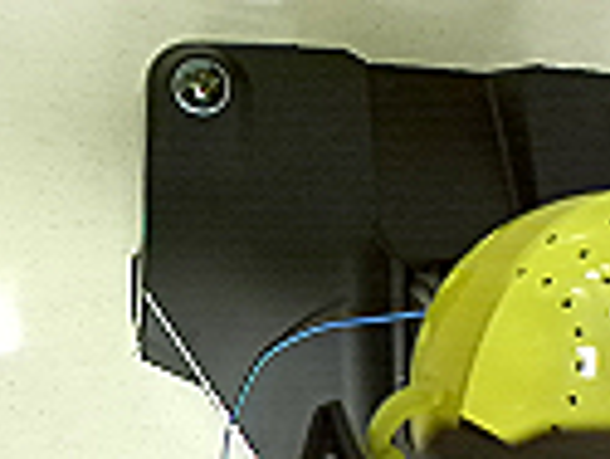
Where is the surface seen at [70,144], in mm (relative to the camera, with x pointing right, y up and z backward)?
(-332, 121, -626)

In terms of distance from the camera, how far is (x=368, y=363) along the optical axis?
41.7 centimetres

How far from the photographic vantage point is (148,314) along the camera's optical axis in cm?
40.2

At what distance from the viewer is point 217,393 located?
0.398m

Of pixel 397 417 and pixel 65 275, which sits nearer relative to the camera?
pixel 397 417

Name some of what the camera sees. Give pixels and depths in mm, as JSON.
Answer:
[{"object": "yellow bowl", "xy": [578, 319], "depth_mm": 159}]

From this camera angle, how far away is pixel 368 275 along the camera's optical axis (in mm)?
432

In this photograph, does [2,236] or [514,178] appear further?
[2,236]

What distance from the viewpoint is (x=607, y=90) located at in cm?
54.6

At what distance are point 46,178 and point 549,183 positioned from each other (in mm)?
670

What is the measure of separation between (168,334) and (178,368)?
0.106ft

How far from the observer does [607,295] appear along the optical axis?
156mm

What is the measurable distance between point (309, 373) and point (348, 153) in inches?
8.65

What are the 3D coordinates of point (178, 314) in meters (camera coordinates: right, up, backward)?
(-0.117, -0.079, -0.406)

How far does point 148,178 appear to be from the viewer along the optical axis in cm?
42.3

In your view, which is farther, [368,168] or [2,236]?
[2,236]

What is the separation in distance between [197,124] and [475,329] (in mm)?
363

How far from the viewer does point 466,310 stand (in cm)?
14.3
